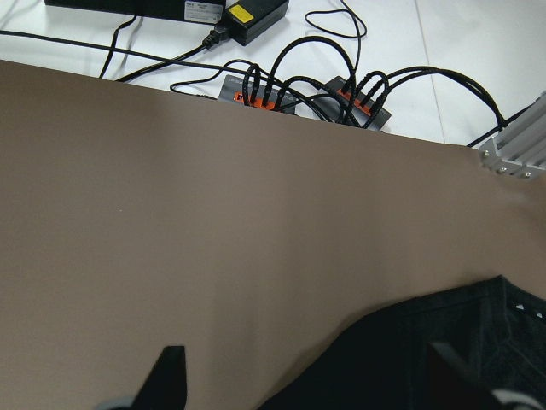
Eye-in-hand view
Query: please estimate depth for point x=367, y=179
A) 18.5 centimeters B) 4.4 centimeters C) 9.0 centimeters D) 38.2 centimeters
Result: D
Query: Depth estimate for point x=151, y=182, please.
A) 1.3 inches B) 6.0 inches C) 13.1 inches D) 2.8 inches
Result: C
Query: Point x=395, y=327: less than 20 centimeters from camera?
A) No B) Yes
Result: A
